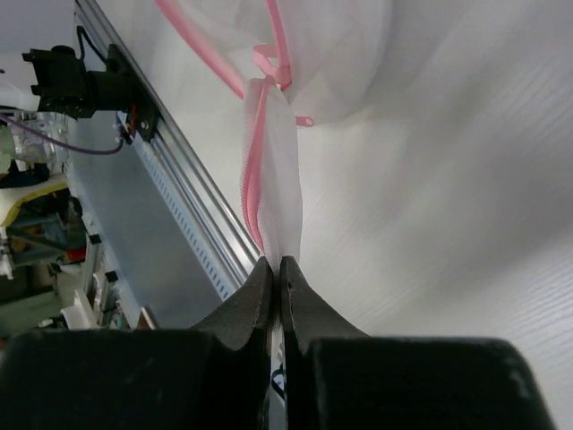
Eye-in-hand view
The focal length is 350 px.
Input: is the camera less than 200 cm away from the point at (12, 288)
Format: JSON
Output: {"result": false}
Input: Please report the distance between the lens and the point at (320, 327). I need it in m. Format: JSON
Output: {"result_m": 0.079}
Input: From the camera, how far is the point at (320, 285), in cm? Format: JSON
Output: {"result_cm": 37.3}
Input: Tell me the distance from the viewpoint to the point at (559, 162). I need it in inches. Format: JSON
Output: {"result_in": 8.0}
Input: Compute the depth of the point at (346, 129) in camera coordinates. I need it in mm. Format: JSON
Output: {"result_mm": 311}
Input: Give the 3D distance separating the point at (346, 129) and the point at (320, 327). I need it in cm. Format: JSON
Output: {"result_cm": 25.7}
